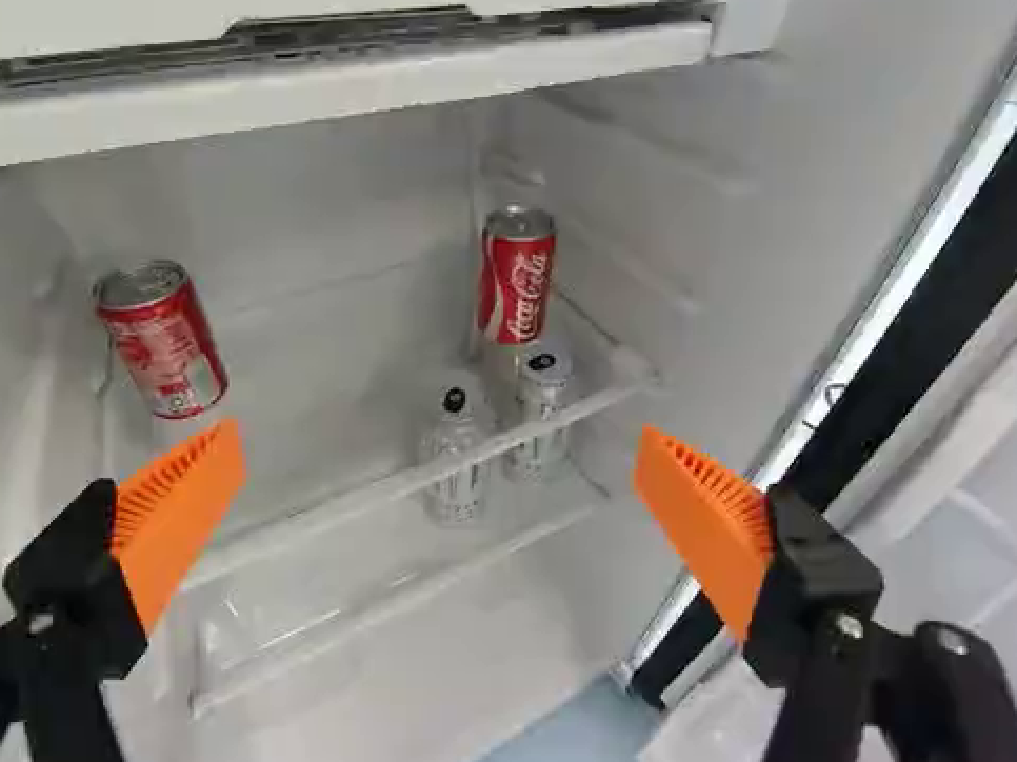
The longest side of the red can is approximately 4.3 in.
